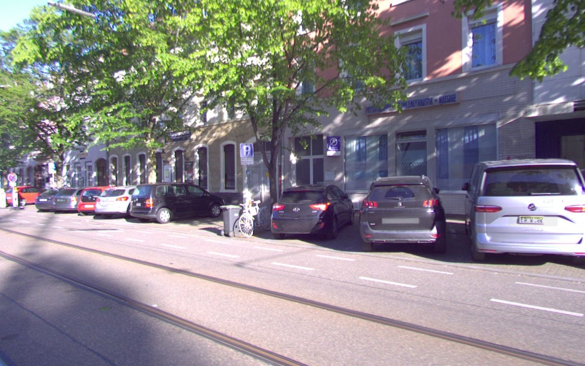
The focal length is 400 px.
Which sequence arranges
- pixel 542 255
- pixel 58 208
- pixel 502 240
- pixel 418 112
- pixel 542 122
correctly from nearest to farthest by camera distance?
pixel 502 240 → pixel 542 255 → pixel 542 122 → pixel 418 112 → pixel 58 208

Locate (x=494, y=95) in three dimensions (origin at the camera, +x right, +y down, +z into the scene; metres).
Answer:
(6.71, -2.84, 13.32)

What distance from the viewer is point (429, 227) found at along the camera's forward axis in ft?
26.5

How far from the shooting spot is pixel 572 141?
1389 cm

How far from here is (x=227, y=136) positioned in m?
22.2

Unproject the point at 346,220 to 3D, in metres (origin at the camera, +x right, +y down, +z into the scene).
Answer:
(1.71, 1.13, 12.63)

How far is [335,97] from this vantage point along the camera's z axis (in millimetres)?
15043

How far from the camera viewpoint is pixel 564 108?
35.2 feet

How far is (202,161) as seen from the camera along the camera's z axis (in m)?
24.1

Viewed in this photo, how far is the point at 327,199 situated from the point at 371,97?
511 centimetres

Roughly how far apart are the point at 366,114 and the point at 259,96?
610 cm

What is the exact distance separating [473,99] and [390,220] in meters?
7.65

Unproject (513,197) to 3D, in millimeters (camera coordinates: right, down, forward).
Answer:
(3813, 239, 6933)

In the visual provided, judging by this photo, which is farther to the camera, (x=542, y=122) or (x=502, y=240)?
(x=542, y=122)

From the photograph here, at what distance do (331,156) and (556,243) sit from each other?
11501 millimetres

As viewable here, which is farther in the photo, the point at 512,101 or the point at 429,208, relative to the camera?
the point at 512,101

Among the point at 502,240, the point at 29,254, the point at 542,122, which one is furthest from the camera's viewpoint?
the point at 542,122

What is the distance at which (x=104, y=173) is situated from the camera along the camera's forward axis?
33.0 m

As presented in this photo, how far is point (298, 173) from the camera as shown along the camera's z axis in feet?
66.0

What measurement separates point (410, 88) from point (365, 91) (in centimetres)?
219

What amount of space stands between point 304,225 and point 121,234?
605 cm

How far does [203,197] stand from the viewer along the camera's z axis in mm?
18101

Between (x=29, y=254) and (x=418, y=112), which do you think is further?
(x=418, y=112)
